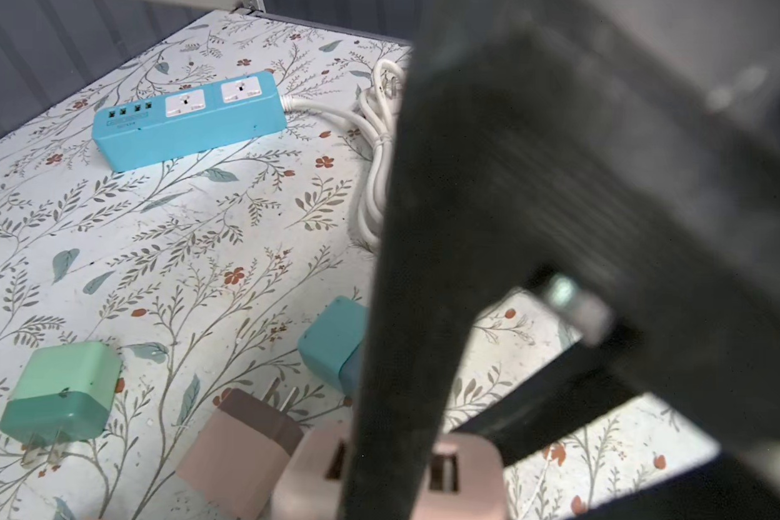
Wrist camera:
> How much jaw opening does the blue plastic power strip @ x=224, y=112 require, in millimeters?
53
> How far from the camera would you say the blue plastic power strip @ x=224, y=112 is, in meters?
0.370
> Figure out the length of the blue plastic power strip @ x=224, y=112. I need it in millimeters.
156
